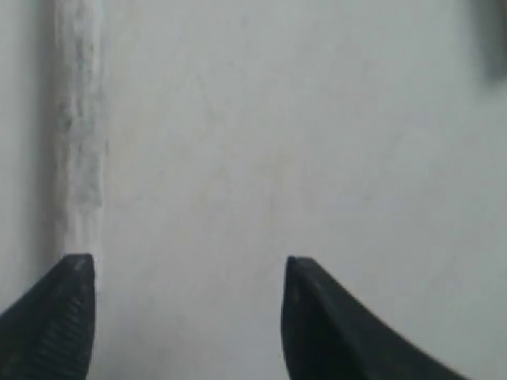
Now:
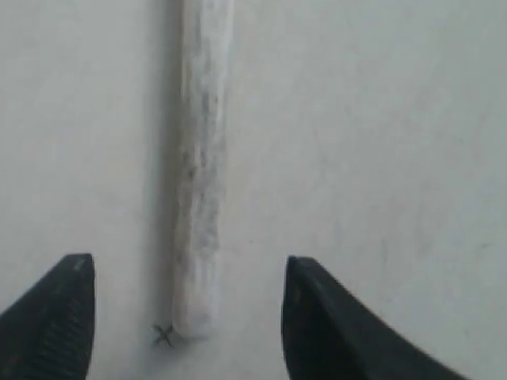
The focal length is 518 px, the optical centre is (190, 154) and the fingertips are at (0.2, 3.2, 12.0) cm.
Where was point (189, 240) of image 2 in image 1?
[67, 195]
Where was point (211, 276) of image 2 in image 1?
[93, 232]
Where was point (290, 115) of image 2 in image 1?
[172, 65]
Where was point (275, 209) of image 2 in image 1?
[160, 162]
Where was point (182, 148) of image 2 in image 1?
[57, 98]
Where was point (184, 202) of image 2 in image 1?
[61, 155]
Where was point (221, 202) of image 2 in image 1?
[102, 154]
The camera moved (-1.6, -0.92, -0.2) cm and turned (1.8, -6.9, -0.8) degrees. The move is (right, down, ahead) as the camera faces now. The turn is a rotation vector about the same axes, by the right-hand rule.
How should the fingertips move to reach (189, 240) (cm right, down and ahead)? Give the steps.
In image 1: (67, 195)
Lens distortion: small
Without the rotation = (67, 195) rotated by (-1.8, 6.9, 0.8) degrees = (130, 209)
Parallax in x = 130 - 189 = -59 px
Pixels from centre = 130 - 190 = -60 px
Depth = (focal length * move right - pixels from centre * move ahead) / parallax = (518 * (-1.6) - (-60) * (-0.2)) / (-59) = (-828.8 - 12) / (-59) = -840.8 / (-59) = 14.3 cm
Right of the camera = (x - centre x) * depth / focal length = (189 - 190) * 14.3 / 518 = 0.0 cm
Down from the camera = (y - centre y) * depth / focal length = (240 - 154) * 14.3 / 518 = 2.4 cm
Offset = (right, down, depth) - fingertips = (0.0, 2.4, 14.3) - (0.2, 3.2, 12.0) = (-0.2, -0.8, 2.3) cm
Between the fingers? no
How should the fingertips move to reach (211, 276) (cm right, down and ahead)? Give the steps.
In image 1: (93, 232)
Lens distortion: small
Without the rotation = (93, 232) rotated by (-1.8, 6.9, 0.8) degrees = (155, 247)
Parallax in x = 155 - 211 = -56 px
Pixels from centre = 155 - 190 = -35 px
Depth = (focal length * move right - pixels from centre * move ahead) / parallax = (518 * (-1.6) - (-35) * (-0.2)) / (-56) = (-828.8 - 7) / (-56) = -835.8 / (-56) = 14.9 cm
Right of the camera = (x - centre x) * depth / focal length = (211 - 190) * 14.9 / 518 = 0.6 cm
Down from the camera = (y - centre y) * depth / focal length = (276 - 154) * 14.9 / 518 = 3.5 cm
Offset = (right, down, depth) - fingertips = (0.6, 3.5, 14.9) - (0.2, 3.2, 12.0) = (0.4, 0.3, 2.9) cm
Between the fingers? no
